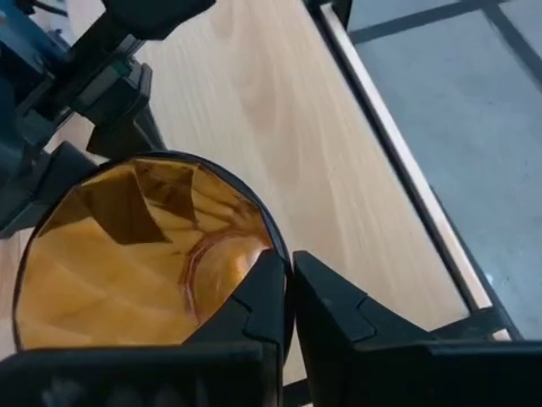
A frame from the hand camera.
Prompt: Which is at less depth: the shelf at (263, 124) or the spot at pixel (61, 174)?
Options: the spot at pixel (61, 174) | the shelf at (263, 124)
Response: the spot at pixel (61, 174)

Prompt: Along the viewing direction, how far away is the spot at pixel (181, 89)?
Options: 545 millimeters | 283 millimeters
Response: 283 millimeters

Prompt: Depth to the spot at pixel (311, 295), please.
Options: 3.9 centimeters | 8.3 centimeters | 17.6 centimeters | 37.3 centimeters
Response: 8.3 centimeters

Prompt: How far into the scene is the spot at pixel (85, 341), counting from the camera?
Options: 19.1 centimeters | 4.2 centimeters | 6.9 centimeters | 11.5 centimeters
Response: 11.5 centimeters

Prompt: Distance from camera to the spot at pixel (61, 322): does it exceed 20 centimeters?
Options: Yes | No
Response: No

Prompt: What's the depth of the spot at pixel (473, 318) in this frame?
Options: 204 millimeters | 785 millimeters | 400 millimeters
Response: 204 millimeters

